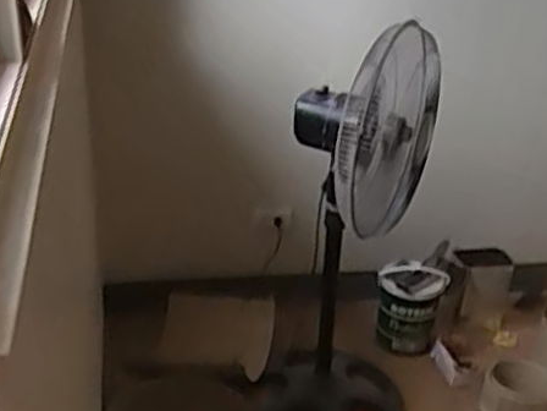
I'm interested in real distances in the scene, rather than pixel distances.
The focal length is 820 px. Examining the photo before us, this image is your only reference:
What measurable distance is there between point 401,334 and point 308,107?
811mm

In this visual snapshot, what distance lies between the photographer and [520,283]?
2391mm

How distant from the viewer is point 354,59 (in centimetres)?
160.0

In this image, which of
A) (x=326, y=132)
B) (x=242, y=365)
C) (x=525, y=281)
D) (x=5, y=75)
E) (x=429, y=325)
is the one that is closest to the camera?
(x=5, y=75)

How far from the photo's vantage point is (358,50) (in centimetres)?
159.6

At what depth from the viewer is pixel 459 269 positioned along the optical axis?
7.319 feet

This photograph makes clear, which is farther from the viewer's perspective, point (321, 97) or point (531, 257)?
point (531, 257)

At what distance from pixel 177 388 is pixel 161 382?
0.046 metres

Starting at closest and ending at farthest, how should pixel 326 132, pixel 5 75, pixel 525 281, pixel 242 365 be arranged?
pixel 5 75, pixel 326 132, pixel 242 365, pixel 525 281

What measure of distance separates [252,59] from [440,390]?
94.5cm

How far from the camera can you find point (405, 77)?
5.495ft

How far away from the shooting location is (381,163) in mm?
1678

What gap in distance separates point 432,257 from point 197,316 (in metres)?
0.663

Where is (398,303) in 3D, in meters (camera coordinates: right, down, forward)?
(0.329, 0.258, 2.136)

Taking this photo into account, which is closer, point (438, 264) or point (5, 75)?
point (5, 75)

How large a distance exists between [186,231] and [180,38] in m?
0.572

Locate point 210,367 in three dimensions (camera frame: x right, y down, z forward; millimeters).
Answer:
(-148, 380, 1918)

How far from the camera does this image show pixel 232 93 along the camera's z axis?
196.5cm

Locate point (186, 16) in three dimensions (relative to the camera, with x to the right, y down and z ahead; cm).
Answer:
(-20.9, -45.2, 199.3)

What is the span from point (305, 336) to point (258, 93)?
682 millimetres

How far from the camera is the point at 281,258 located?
2.251 m

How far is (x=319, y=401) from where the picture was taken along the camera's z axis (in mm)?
1958

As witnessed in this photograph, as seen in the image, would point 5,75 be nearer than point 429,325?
Yes
